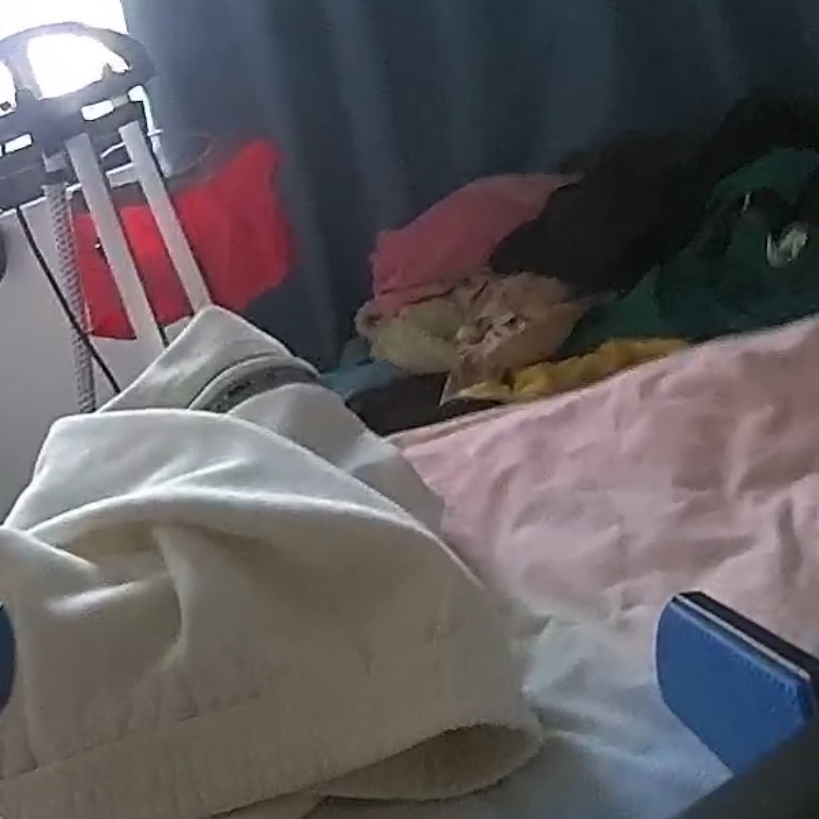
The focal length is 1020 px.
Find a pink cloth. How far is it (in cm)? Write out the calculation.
Position in the image: (444, 245)
Edge pixels: (374, 285), (561, 177)
Apparent size = √((561 − 374)² + (285 − 177)²) = 216 px
True size ≈ 30.5 cm
Depth = focal length × true size ÷ apparent size = 1020 × 30.5 ÷ 216 = 144.0 cm
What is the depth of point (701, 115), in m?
1.435
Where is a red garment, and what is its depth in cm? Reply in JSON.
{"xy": [233, 209], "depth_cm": 127.3}
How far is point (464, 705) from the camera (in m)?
0.309
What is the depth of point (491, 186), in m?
1.415
